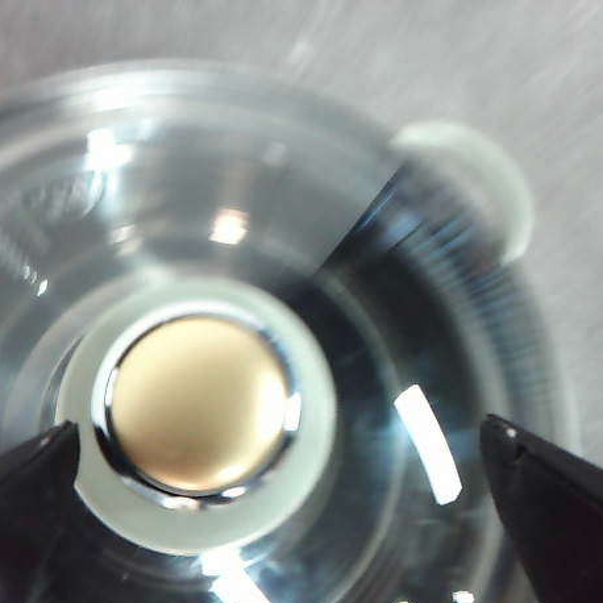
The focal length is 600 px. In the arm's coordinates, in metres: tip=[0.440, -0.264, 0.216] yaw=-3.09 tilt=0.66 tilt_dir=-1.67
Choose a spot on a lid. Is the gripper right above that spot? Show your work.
Lid: at (141, 240)
Spot straight below the gripper: (275, 442)
Error right in the picture ≈ -0.047 m
Error up in the picture ≈ 0.091 m
Picture right, in the arm's axes = (cos(yaw), sin(yaw)) = (cos(-3.09), sin(-3.09)) = (-0.999, -0.052)
Picture up, in the arm's axes = (-sin(yaw), cos(yaw)) = (0.052, -0.999)
Move = error right · picture right + error up · picture up = -0.047 · (-0.999, -0.052) + 0.091 · (0.052, -0.999) = (0.052, -0.088) m
Goal = tip + move = (0.440, -0.264) + (0.052, -0.088) = (0.492, -0.352) m
Distance to move = √(0.052² + (-0.088)²) = 0.102 m
Lined up (within 0.02 m)? 0.102 ≥ 0.02, so no
